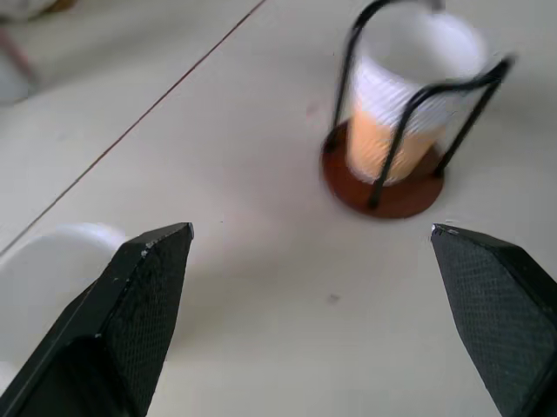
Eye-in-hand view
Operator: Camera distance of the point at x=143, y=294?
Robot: 2.7 inches
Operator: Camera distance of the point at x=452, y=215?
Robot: 10.3 inches
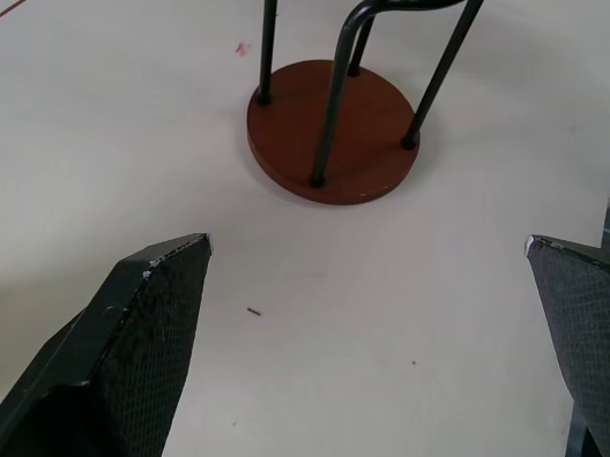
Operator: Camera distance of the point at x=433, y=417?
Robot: 8.1 inches
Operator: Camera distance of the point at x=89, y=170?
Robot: 9.4 inches
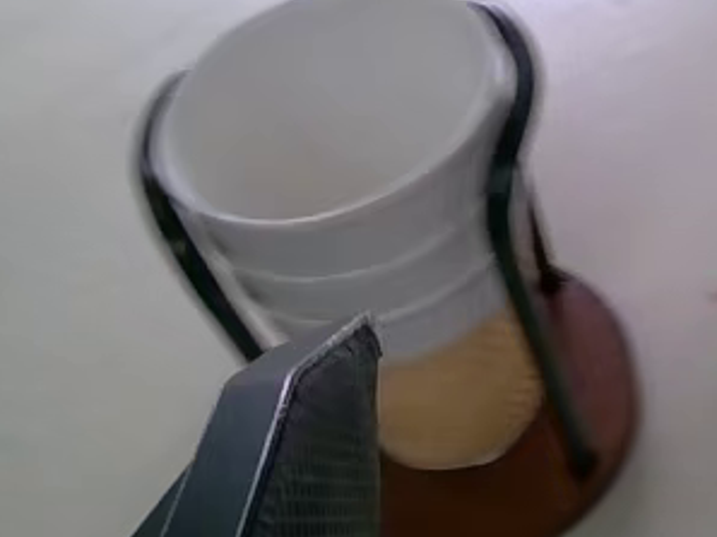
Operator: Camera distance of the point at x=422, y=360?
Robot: 8.5 inches
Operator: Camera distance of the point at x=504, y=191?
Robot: 7.3 inches
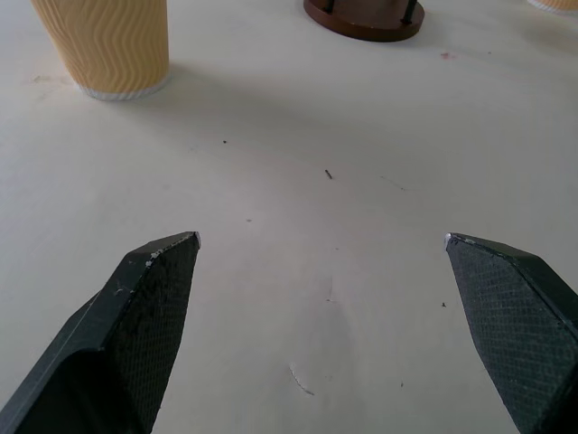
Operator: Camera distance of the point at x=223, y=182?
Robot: 6.5 inches
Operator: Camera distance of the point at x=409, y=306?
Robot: 5.4 inches
